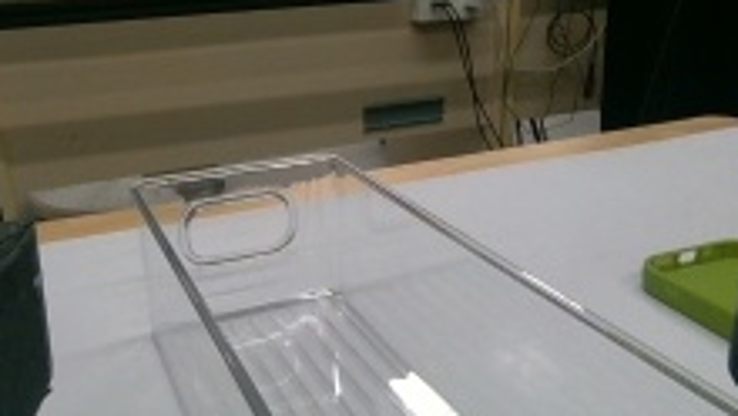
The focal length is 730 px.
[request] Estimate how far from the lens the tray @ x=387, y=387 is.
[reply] Estimated at 29.6 centimeters.
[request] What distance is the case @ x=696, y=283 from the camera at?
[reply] I'd estimate 38.3 centimeters.
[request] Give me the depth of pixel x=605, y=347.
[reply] It's roughly 20.0 centimeters from the lens.
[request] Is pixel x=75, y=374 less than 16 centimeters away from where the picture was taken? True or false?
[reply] False.
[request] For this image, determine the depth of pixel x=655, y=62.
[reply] Somewhere near 154.2 centimeters.
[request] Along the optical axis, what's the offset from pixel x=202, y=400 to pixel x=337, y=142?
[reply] 142.6 centimeters.
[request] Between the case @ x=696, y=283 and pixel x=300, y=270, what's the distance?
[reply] About 20.1 centimeters.
